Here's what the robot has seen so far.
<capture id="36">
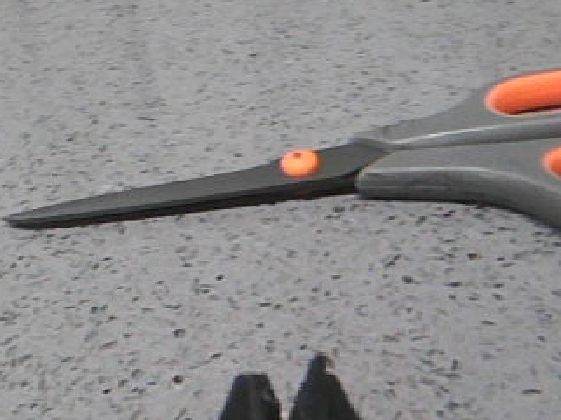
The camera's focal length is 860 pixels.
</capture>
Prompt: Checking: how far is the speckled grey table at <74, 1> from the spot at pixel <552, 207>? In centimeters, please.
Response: 24.5 cm

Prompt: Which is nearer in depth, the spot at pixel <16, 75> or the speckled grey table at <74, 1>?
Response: the spot at pixel <16, 75>

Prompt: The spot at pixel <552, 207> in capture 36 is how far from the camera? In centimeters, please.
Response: 20.5 cm

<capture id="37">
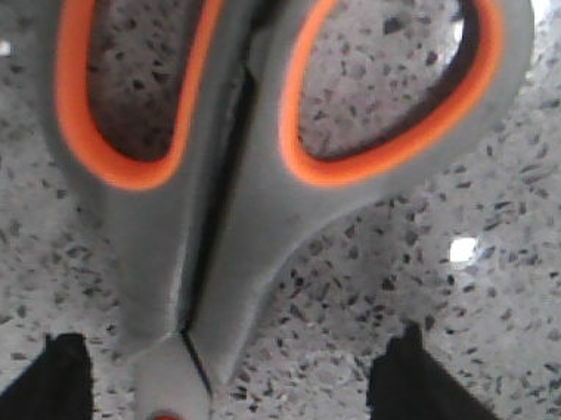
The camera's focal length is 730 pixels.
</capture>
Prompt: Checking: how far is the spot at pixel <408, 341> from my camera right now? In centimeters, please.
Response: 14.6 cm

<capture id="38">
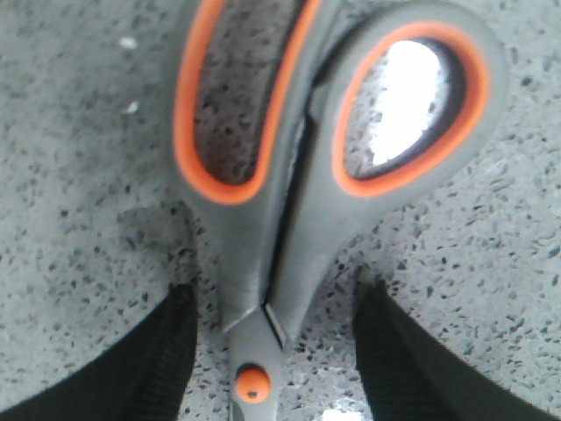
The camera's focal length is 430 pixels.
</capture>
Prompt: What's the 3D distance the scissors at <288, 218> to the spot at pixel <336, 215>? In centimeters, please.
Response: 1.3 cm

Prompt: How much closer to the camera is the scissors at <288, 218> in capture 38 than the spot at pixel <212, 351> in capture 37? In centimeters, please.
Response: 2.7 cm

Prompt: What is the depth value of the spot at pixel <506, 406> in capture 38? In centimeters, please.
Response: 6.6 cm

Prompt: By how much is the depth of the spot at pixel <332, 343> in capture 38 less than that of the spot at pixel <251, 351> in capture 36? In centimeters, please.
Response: 5.4 cm

